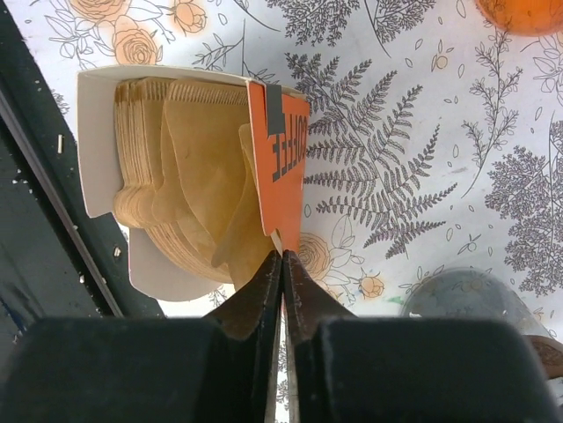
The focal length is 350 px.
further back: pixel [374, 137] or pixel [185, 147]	Pixel [374, 137]
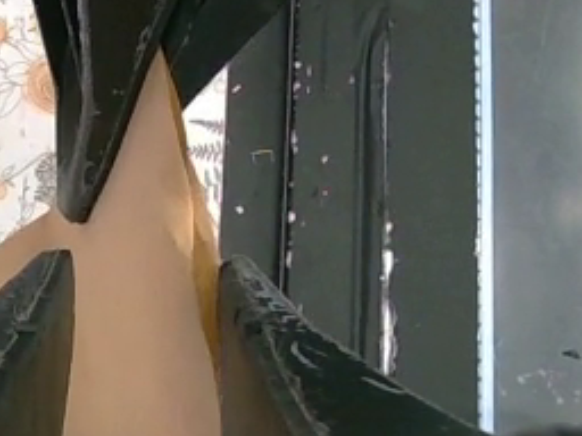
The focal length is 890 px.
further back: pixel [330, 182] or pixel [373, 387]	Pixel [330, 182]
